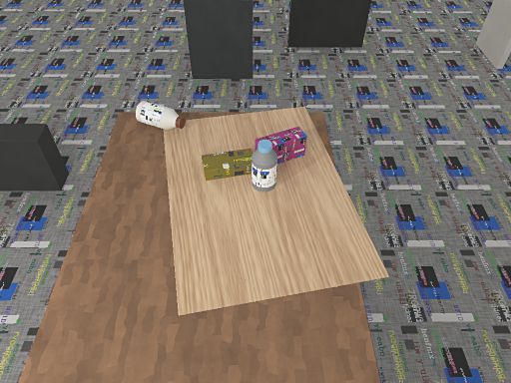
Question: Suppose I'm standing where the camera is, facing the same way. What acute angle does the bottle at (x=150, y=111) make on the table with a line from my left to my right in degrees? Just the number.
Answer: 24

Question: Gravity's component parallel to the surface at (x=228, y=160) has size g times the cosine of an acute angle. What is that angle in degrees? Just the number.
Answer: 90

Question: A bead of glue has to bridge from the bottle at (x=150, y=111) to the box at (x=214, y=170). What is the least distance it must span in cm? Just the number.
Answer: 13.5

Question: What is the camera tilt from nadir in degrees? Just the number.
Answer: 43

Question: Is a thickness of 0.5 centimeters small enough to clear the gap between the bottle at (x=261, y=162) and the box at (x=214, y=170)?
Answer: yes

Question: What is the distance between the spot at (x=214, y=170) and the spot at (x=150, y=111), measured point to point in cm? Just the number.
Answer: 27.0

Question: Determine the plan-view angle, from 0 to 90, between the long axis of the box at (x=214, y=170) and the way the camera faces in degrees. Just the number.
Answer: 77

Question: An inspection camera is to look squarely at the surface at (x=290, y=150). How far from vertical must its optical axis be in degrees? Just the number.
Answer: 90

